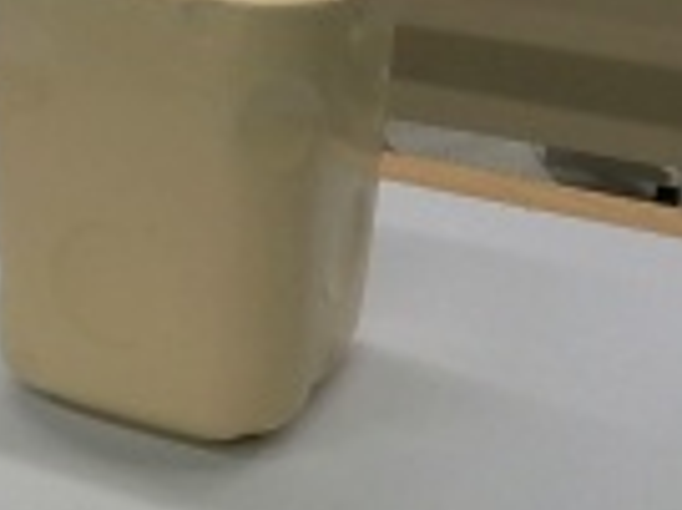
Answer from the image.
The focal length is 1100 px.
**Question:** Depth reading at the cup near 189,179?
**Answer:** 22.8 cm

**Question:** Tell me the distance from the camera to point 482,103.
**Answer:** 148.7 cm

**Question:** Along the viewing direction, how far away is point 310,330?
**Answer:** 26.0 cm

